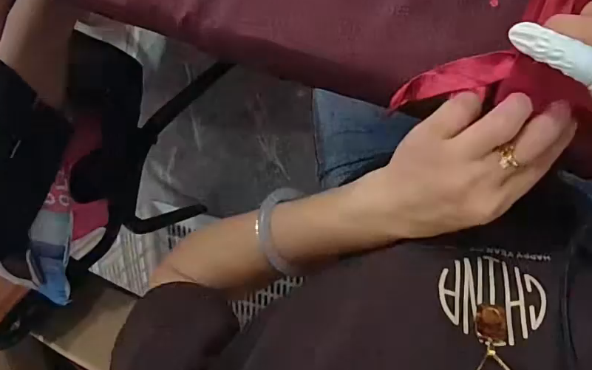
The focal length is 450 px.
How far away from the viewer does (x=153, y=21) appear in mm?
323

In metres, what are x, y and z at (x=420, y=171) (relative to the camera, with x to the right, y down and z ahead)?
(0.070, -0.008, 0.251)

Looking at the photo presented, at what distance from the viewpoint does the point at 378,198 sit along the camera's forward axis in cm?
27.3

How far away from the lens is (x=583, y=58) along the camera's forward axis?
0.175 meters

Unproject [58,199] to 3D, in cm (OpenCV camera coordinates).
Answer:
(-41.1, 3.0, 70.0)

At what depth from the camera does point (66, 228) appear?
0.726m

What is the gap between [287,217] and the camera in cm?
31.3

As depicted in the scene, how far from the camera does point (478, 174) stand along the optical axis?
0.223m

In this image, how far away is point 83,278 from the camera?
833 mm

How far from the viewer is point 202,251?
370 mm

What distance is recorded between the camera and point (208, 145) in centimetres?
125.3
